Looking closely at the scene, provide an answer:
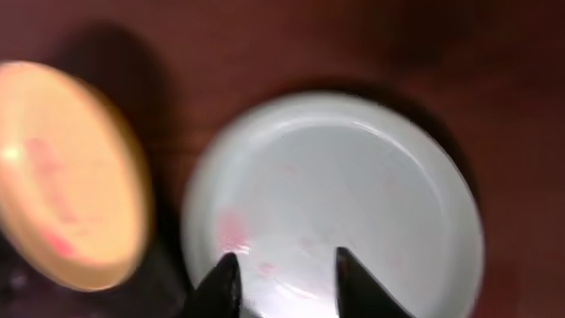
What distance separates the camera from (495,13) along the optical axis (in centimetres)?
18.4

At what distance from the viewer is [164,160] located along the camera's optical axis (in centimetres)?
25.7

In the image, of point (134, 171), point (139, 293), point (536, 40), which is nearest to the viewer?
point (536, 40)

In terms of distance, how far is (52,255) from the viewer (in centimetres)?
28.1

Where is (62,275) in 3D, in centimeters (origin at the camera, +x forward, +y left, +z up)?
(27.6, 18.8, -10.0)

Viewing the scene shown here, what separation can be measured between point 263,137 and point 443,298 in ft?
0.499

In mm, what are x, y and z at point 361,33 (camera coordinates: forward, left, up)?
(206, -50, 79)

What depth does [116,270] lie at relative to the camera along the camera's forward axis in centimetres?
25.5

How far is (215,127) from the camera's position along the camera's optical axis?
0.241 m

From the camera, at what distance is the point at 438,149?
191 mm

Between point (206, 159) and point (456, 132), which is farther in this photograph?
point (206, 159)

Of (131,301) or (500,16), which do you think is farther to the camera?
(131,301)

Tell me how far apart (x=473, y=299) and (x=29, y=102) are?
13.08 inches

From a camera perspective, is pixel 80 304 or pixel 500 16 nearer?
pixel 500 16

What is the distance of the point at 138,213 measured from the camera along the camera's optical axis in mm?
235

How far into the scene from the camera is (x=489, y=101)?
188mm

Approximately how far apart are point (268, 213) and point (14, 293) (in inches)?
11.50

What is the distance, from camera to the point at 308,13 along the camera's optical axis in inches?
8.44

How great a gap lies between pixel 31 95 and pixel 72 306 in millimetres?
197

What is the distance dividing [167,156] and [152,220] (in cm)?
5.2

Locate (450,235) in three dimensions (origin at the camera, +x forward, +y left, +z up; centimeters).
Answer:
(19.7, -10.1, -4.6)

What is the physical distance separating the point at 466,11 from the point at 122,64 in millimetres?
247

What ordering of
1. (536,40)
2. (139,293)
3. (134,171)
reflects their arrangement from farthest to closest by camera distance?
(139,293) > (134,171) > (536,40)
